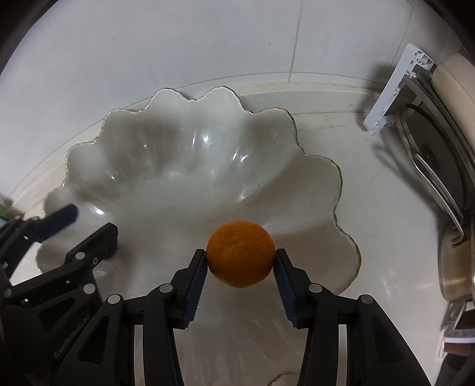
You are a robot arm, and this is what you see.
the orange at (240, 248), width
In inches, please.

1.6 inches

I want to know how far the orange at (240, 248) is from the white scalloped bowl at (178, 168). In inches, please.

4.8 inches

